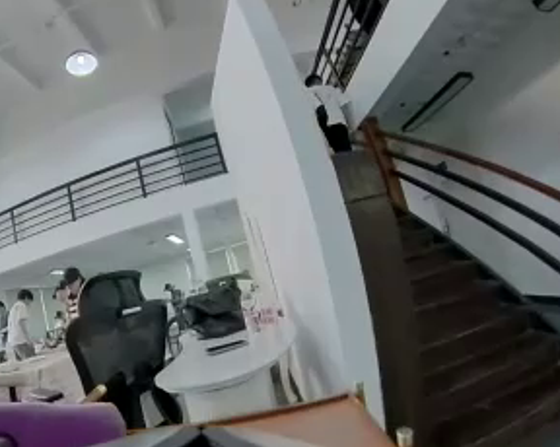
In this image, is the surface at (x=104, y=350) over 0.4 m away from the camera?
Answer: Yes.
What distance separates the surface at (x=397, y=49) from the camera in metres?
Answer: Roughly 2.2 m.
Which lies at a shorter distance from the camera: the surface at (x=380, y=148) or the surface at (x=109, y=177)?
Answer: The surface at (x=380, y=148).
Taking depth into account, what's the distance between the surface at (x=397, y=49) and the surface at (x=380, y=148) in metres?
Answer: Roughly 1.0 m.
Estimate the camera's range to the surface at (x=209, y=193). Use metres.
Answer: Roughly 4.4 m.
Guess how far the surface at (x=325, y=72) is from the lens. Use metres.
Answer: Roughly 3.9 m.
